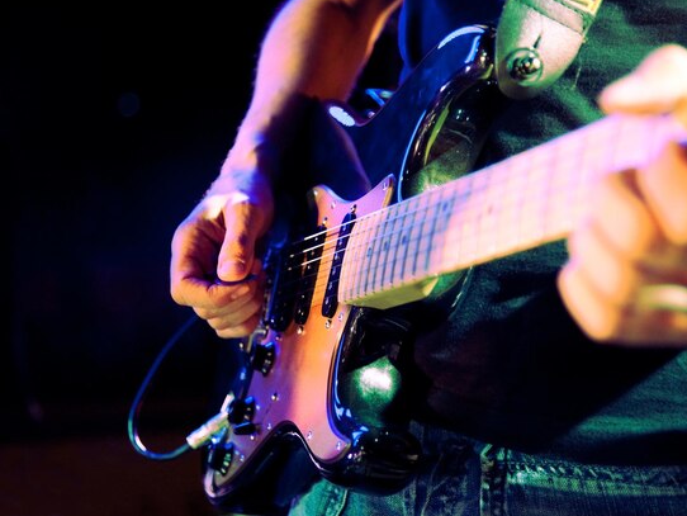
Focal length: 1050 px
the fret near (392, 244) depth estimate	26.3 inches
pixel (655, 260) vs the guitar pickup near (337, 266) farther	the guitar pickup near (337, 266)
the guitar pickup near (337, 266) distance from the fret near (392, 244)	3.5 inches
estimated 3D distance, pixel (557, 108) to pixel (655, 260)	8.4 inches
